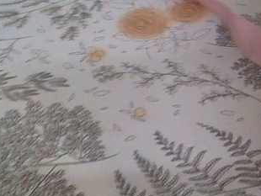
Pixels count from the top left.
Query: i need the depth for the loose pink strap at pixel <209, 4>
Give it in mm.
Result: Estimated at 283 mm.
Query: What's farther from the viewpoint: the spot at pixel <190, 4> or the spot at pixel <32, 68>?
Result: I think the spot at pixel <190, 4>.
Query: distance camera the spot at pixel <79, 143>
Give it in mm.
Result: The camera is 208 mm from the spot at pixel <79, 143>.
